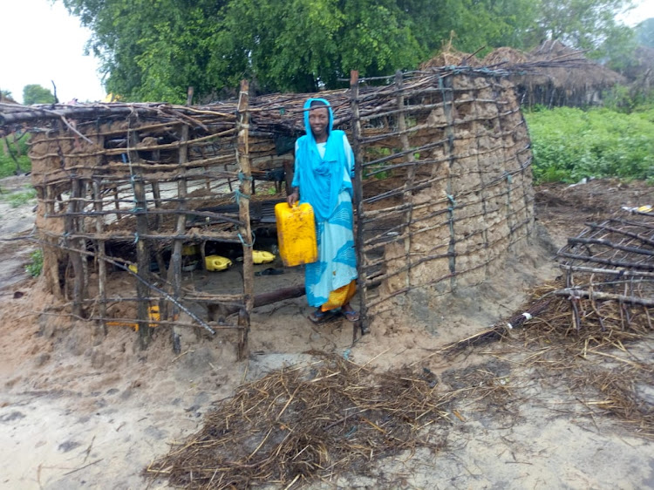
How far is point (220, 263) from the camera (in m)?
6.887
